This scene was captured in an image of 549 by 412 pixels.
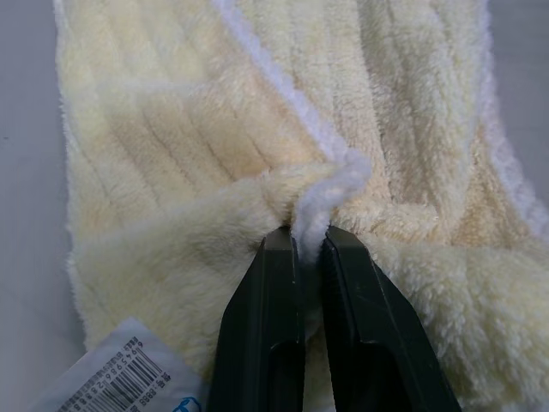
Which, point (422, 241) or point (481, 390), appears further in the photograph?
point (422, 241)

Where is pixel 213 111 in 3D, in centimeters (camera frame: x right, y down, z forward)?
(-2.0, -3.1, 11.0)

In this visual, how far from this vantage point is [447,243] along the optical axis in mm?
87

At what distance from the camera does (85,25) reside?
13.2 centimetres

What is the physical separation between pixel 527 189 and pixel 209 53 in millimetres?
104

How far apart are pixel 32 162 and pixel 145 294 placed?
0.078 m

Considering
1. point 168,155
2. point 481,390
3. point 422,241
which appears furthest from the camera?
point 168,155

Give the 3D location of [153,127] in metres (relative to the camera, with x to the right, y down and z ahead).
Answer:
(-0.041, -0.027, 0.115)

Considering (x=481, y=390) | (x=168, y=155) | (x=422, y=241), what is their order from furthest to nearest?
(x=168, y=155), (x=422, y=241), (x=481, y=390)

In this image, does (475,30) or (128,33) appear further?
(128,33)

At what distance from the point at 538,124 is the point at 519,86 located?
0.042 ft

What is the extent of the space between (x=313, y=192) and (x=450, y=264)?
3.8 centimetres

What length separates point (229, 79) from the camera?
0.110m

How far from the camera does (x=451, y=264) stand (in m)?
0.078

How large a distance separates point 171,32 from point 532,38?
0.117 m

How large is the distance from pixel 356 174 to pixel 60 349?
103 mm

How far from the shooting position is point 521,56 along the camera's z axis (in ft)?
0.321

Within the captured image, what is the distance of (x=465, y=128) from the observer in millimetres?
93

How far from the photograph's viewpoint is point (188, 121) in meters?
0.112

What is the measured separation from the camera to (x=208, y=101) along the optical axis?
0.364ft

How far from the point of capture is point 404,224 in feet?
0.293

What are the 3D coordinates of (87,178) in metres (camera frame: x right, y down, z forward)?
(-0.063, -0.010, 0.113)

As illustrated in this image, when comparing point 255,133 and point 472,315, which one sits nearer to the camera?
point 472,315
